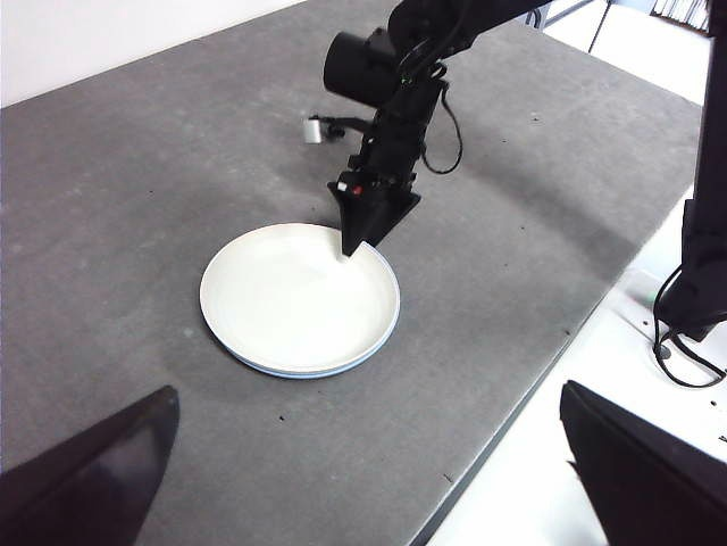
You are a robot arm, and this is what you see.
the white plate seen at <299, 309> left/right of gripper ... left
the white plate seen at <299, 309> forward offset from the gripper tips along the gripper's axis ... 0.40 metres
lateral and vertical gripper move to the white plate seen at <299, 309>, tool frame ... left by 0.08 metres, down by 0.16 metres
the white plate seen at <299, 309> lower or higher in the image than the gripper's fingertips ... higher
